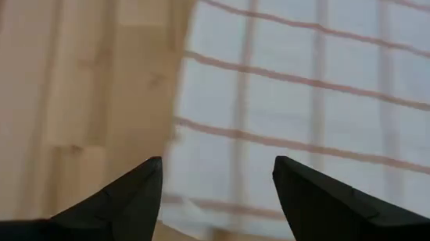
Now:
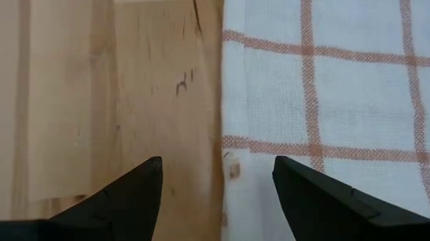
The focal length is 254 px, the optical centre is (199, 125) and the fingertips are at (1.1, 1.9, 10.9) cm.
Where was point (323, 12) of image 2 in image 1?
[260, 43]
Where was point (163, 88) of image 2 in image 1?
[142, 82]
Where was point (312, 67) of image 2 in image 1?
[246, 80]
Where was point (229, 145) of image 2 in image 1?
[178, 123]
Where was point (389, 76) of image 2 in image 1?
[298, 91]
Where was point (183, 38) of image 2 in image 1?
[159, 51]
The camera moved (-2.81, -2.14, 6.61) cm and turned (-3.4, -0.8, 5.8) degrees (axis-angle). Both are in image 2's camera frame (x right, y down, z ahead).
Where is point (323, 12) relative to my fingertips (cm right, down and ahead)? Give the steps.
Same point in image 1: (260, 43)
Lens distortion: small
Corrected for the turn = (260, 43) rotated by (3.4, 0.8, -5.8) degrees = (256, 20)
Parallax in x = 256 - 323 = -67 px
Pixels from centre = 256 - 199 = 57 px
Depth = (focal length * move right - pixels from centre * move ahead) / parallax = (254 * (-2.81) - 57 * 6.61) / (-67) = (-713.74 - 376.77) / (-67) = -1090.51 / (-67) = 16.3 cm
Right of the camera ~ 8.0 cm
Down from the camera ~ -7.4 cm
Offset = (right, down, depth) - fingertips = (8.0, -7.4, 16.3) - (1.1, 1.9, 10.9) = (6.9, -9.3, 5.4) cm
Between the fingers? no
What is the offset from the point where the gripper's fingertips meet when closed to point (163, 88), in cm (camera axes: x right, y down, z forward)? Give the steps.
Same point in image 1: (142, 82)
Lens distortion: small
Corrected for the turn = (142, 82) rotated by (3.4, 0.8, -5.8) degrees = (140, 72)
Parallax in x = 140 - 163 = -23 px
Pixels from centre = 140 - 199 = -59 px
Depth = (focal length * move right - pixels from centre * move ahead) / parallax = (254 * (-2.81) - (-59) * 6.61) / (-23) = (-713.74 - (-389.99)) / (-23) = -323.75 / (-23) = 14.1 cm
Right of the camera = (x - centre x) * depth / focal length = (163 - 199) * 14.1 / 254 = -2.0 cm
Down from the camera = (y - centre y) * depth / focal length = (88 - 125) * 14.1 / 254 = -2.1 cm
Offset = (right, down, depth) - fingertips = (-2.0, -2.1, 14.1) - (1.1, 1.9, 10.9) = (-3.1, -4.0, 3.2) cm
Between the fingers? no
